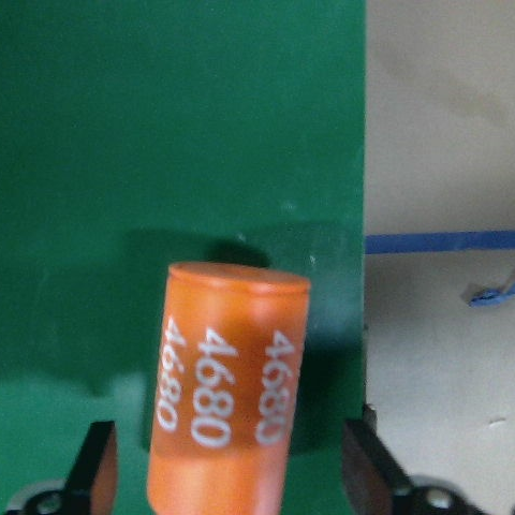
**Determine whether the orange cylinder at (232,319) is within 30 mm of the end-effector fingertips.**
no

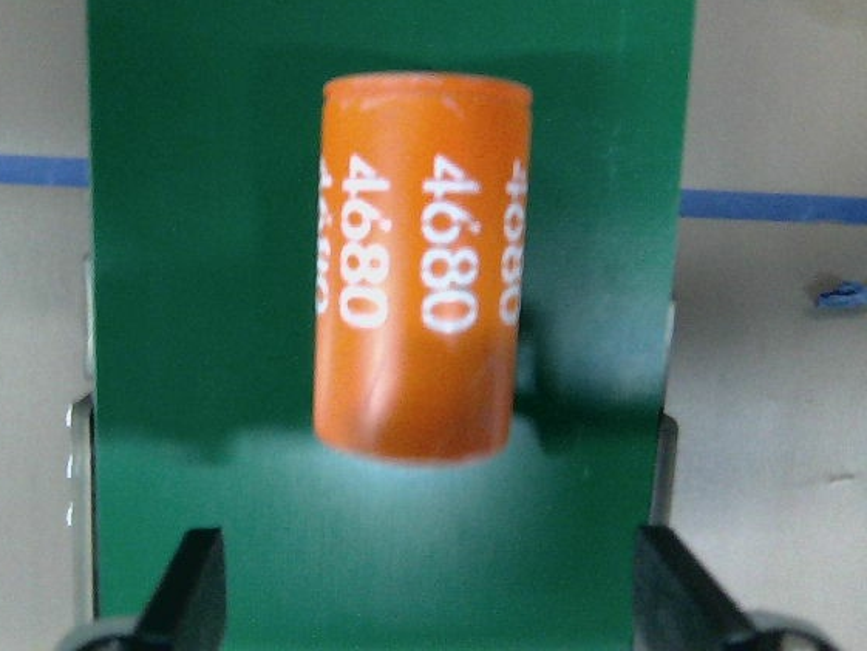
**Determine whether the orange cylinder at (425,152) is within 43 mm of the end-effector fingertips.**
no

